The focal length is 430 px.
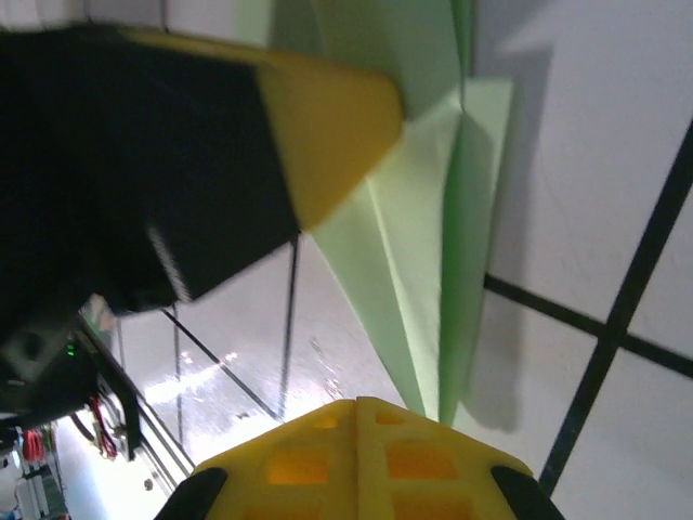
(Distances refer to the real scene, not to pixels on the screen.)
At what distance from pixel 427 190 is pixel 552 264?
0.117ft

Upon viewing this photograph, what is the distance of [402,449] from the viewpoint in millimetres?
71

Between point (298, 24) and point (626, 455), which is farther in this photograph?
point (298, 24)

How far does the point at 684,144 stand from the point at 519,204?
0.100ft

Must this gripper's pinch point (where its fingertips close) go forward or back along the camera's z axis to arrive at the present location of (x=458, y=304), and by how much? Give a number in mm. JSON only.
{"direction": "forward", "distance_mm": 18}

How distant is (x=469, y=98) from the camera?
0.320 ft

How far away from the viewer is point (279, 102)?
8.1 cm

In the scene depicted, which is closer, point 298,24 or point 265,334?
point 298,24

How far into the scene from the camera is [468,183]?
0.10 m

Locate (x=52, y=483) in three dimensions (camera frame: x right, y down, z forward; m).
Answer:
(-0.786, 0.586, 1.133)

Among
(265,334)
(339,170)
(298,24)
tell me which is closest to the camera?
(339,170)

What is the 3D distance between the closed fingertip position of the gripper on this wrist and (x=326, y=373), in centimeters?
6.5

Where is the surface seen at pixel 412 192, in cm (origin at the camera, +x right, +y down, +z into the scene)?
(1.7, -1.9, 11.4)

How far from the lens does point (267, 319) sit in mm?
178

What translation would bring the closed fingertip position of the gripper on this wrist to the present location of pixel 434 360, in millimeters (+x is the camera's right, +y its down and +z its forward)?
(23, -8, 27)

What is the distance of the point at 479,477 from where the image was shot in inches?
2.38

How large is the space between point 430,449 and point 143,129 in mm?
77

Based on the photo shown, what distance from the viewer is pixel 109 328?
353 mm

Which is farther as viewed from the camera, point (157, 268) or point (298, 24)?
point (298, 24)

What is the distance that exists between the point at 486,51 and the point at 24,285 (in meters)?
0.11

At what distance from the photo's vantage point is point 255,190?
0.09m

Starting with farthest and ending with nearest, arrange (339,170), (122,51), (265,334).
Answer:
1. (265,334)
2. (339,170)
3. (122,51)

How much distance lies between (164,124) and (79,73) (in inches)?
0.61

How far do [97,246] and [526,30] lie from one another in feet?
0.34

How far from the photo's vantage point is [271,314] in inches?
6.89

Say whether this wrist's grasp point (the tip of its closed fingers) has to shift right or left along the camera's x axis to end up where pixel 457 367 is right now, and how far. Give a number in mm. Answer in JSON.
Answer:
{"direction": "right", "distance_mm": 28}

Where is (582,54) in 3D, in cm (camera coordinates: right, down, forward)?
(4.5, -4.0, 8.0)
